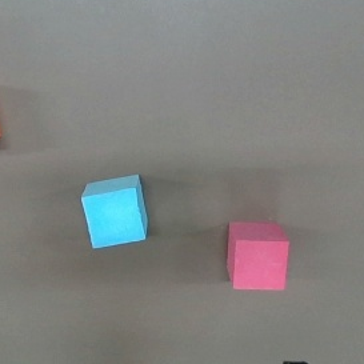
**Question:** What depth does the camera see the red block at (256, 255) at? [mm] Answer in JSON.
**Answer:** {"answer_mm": 564}

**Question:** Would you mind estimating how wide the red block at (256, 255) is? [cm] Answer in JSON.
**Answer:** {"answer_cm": 6.7}

